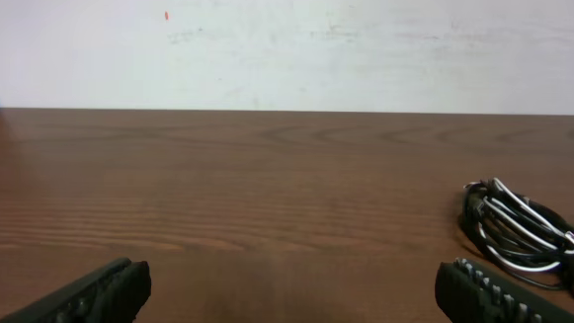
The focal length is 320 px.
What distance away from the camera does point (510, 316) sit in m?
0.07

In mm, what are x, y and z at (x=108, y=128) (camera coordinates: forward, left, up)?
(548, 302, 55)

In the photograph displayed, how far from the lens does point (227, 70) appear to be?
1.893ft

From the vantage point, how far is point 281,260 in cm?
30.8

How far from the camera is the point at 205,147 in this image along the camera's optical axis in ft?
1.62

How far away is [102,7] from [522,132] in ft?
2.43

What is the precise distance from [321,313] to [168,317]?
0.12 meters

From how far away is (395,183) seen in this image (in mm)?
414

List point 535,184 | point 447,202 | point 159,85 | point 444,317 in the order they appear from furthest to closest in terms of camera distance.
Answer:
point 159,85, point 535,184, point 447,202, point 444,317

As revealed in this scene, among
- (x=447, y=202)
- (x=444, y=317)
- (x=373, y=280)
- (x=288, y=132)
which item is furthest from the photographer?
(x=288, y=132)

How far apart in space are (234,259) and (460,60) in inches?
20.37

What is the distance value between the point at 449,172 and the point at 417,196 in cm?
8.3

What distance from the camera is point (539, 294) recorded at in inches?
10.78

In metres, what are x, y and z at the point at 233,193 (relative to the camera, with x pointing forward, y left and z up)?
(0.398, 0.066, -0.039)

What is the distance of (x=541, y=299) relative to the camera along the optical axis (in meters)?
0.07

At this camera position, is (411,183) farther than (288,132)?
No

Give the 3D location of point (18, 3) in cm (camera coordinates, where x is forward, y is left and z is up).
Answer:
(53.1, 43.6, 25.7)

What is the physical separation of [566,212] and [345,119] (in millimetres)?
341

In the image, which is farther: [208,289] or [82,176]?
[82,176]

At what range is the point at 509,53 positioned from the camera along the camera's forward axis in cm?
55.5

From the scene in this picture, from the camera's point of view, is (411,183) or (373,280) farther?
(411,183)

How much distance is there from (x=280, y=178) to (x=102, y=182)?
229 mm

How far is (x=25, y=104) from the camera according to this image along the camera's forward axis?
24.31 inches
